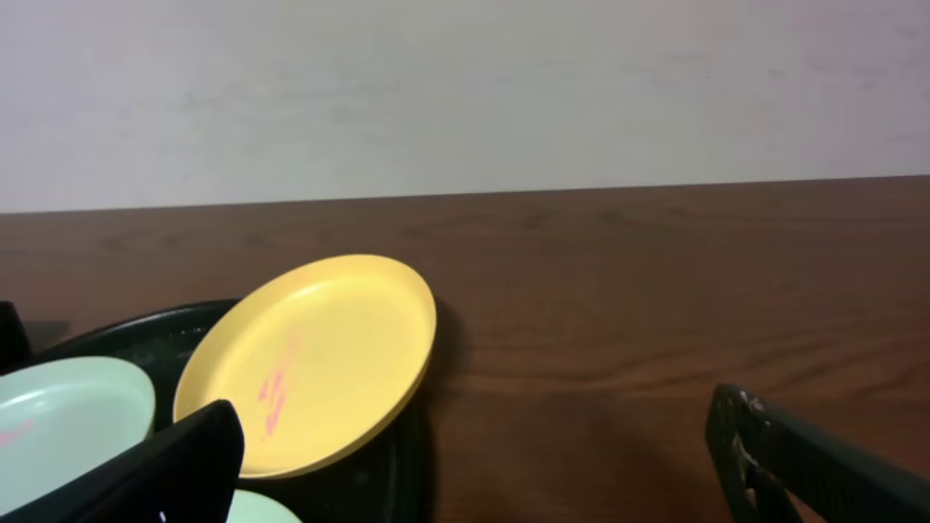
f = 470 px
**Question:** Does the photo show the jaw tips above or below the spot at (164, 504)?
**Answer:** Above.

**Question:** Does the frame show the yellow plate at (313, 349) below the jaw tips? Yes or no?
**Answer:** No.

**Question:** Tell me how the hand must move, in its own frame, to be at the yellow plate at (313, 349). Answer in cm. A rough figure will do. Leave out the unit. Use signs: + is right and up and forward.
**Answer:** (-11, -14, 22)

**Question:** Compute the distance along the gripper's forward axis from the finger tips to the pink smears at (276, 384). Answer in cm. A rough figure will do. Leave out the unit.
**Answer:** 19

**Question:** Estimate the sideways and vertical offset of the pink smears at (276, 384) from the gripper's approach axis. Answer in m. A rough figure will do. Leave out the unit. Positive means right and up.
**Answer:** (-0.13, -0.15)

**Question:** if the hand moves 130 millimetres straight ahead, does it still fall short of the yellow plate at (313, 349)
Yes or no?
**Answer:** Yes.

